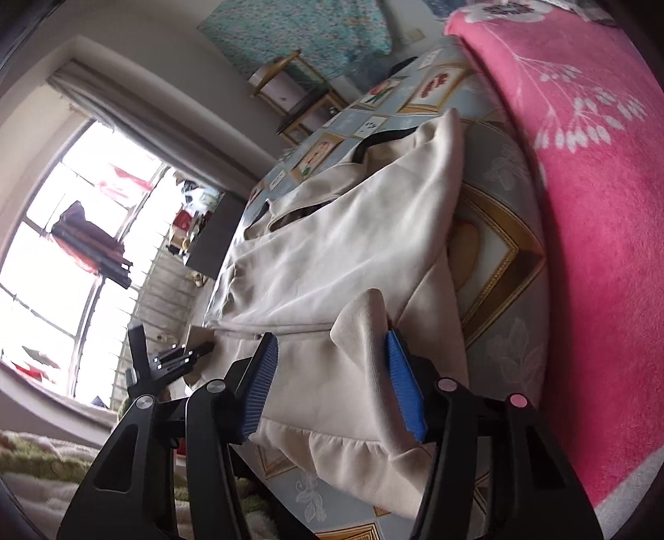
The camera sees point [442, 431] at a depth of 5.7 cm.
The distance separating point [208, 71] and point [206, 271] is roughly 154.0 cm.
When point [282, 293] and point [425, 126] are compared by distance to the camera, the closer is point [425, 126].
